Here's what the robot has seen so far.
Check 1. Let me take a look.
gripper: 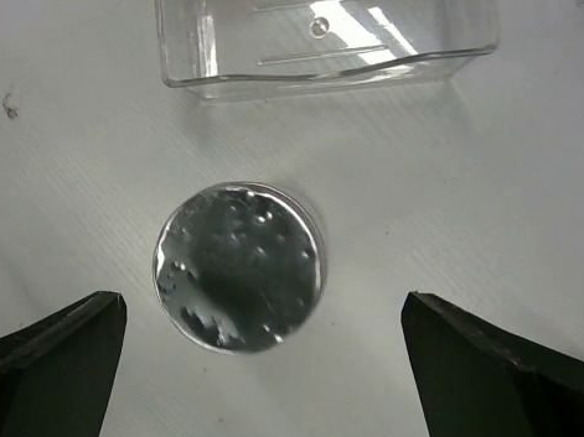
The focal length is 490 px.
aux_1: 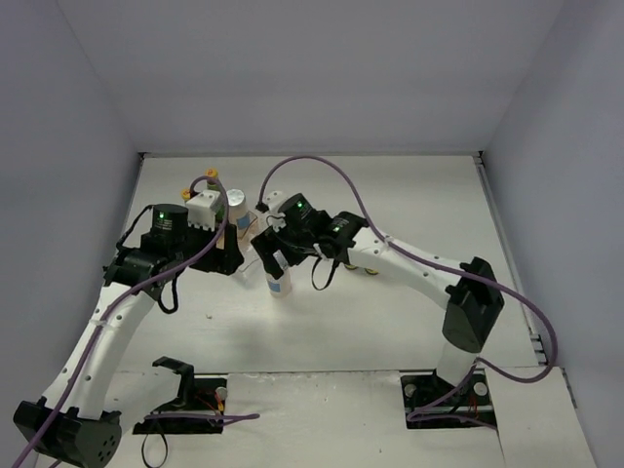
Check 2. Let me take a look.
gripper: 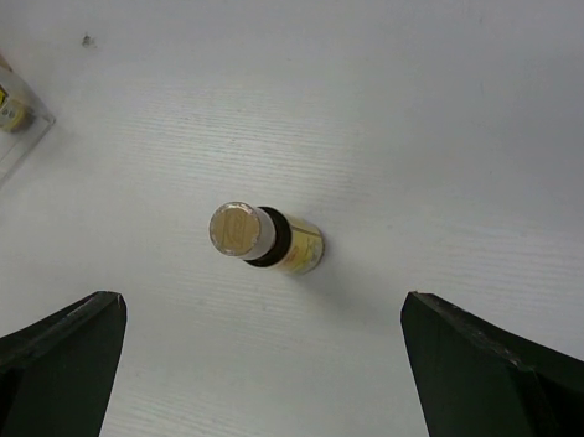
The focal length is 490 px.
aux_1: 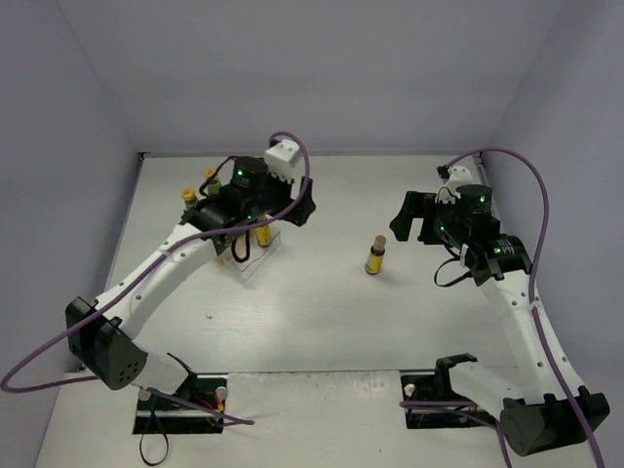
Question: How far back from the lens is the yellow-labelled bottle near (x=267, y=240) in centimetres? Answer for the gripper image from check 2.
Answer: roughly 25.1 centimeters

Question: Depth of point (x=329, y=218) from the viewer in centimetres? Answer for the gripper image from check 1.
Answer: roughly 30.3 centimeters

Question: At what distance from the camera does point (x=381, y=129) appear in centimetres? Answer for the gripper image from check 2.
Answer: roughly 38.4 centimeters

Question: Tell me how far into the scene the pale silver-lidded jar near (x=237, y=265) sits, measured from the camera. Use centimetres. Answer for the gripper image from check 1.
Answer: roughly 15.8 centimeters

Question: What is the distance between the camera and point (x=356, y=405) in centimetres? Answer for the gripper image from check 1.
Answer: roughly 30.9 centimeters

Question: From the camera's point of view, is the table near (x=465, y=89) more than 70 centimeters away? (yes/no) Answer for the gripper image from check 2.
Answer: no

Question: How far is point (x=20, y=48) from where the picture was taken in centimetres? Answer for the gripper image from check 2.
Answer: roughly 47.5 centimeters

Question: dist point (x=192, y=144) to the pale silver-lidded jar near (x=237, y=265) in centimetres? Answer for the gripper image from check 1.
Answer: roughly 16.6 centimeters

